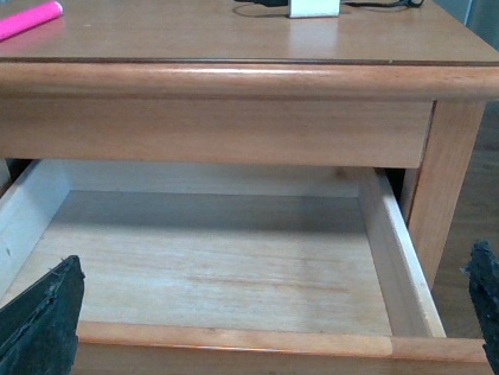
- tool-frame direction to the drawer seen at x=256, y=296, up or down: Down.
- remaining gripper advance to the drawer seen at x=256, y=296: 0.23 meters.
